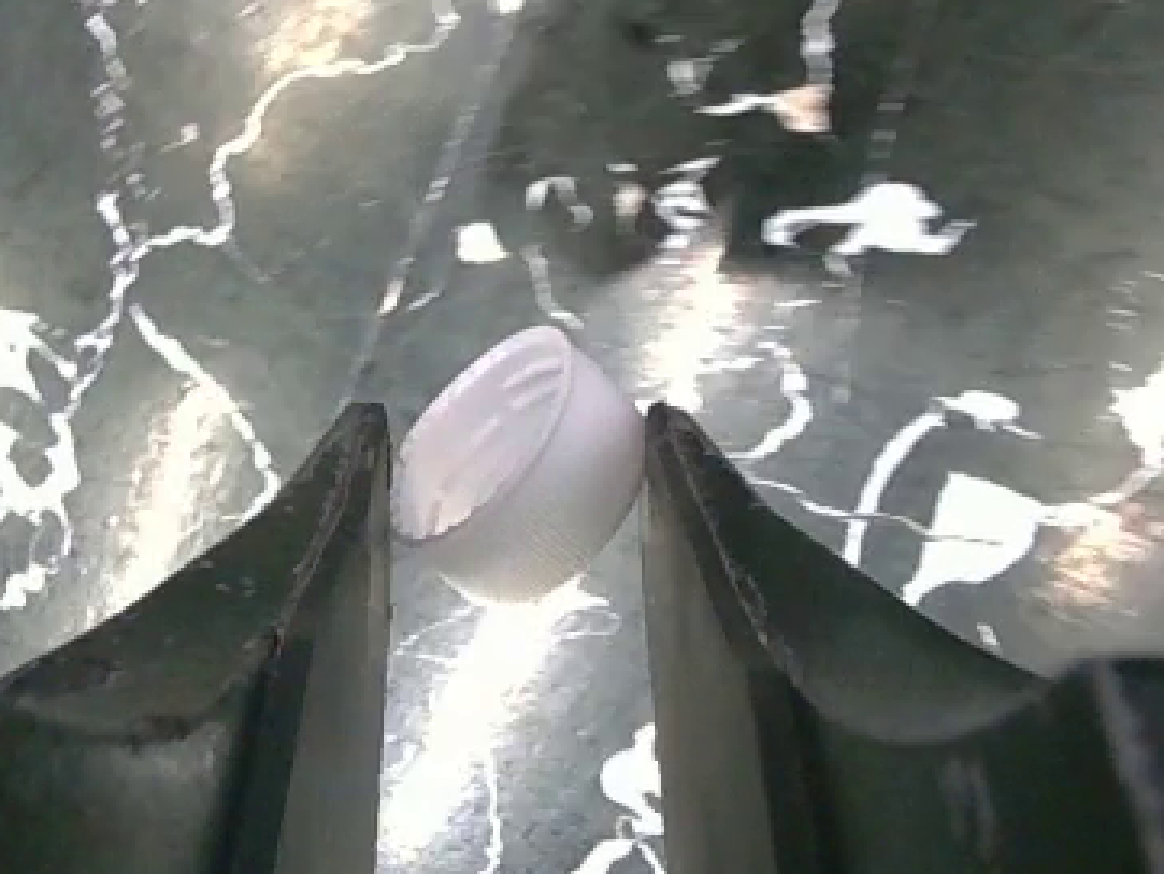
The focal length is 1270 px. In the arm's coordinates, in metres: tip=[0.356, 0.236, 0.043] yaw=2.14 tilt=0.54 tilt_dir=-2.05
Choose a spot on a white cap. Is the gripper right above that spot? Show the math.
White cap: at (520, 462)
Where the gripper would land: (523, 423)
Gap right in the image ~ 0.005 m
Gap up in the image ~ 0.005 m, ignoring height (the point only appears below the landing spot because of the viewpoint)
Image right, in the arm's axes = (cos(yaw), sin(yaw)) = (cos(2.14), sin(2.14)) = (-0.539, 0.842)
Image up, in the arm's axes = (-sin(yaw), cos(yaw)) = (-0.842, -0.539)
Move = gap right * image right + gap up * image up = 0.005 * (-0.539, 0.842) + 0.005 * (-0.842, -0.539) = (-0.007, 0.002) m
Goal = tip + move = (0.356, 0.236) + (-0.007, 0.002) = (0.349, 0.238) m
Length of the move = sqrt((-0.007)**2 + 0.002**2) = 0.007 m
Lined up (within 0.02 m)? 0.007 < 0.02, so yes
